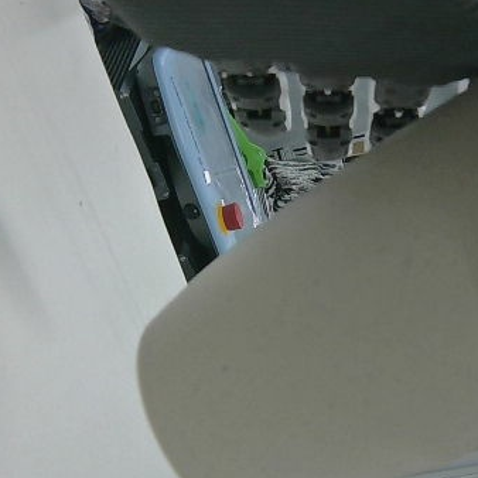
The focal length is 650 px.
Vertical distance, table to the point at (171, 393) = 132 mm.
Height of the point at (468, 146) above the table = 196 mm.
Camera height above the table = 180 mm.
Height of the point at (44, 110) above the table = 0 mm.
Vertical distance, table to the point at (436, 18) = 192 mm.
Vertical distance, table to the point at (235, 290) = 150 mm.
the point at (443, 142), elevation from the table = 193 mm.
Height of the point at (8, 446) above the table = 0 mm.
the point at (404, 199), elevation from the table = 185 mm.
